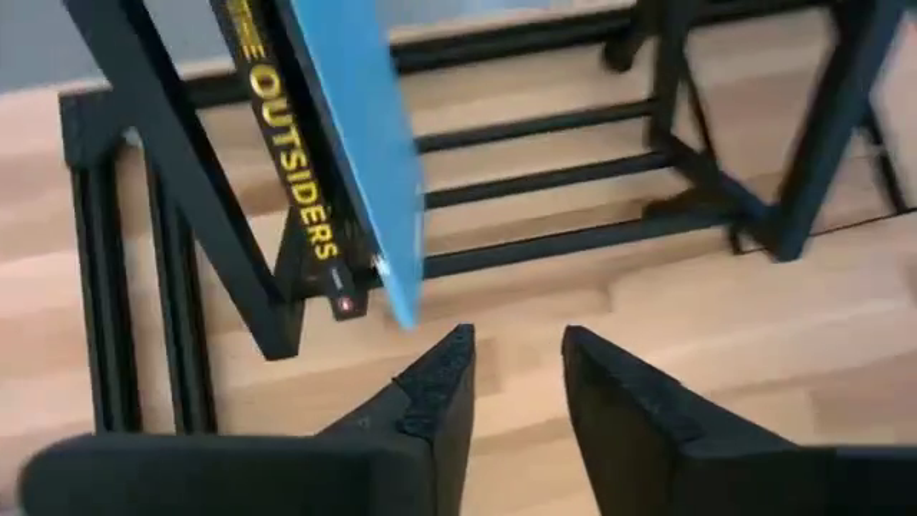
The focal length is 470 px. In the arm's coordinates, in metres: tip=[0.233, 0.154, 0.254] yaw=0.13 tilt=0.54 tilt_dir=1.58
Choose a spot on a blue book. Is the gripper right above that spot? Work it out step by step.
Blue book: at (344, 136)
Spot straight below the gripper: (453, 347)
Error right in the image ≈ -0.052 m
Error up in the image ≈ 0.080 m
Image right, in the arm's axes = (cos(yaw), sin(yaw)) = (cos(0.13), sin(0.13)) = (0.992, 0.130)
Image up, in the arm's axes = (-sin(yaw), cos(yaw)) = (-0.130, 0.992)
Move = error right × image right + error up × image up = -0.052 × (0.992, 0.130) + 0.080 × (-0.130, 0.992) = (-0.062, 0.073) m
Target = tip + move = (0.233, 0.154) + (-0.062, 0.073) = (0.171, 0.227) m
Distance to move = √((-0.062)² + 0.073²) = 0.096 m
Lined up (within 0.02 m)? 0.096 ≥ 0.02, so no
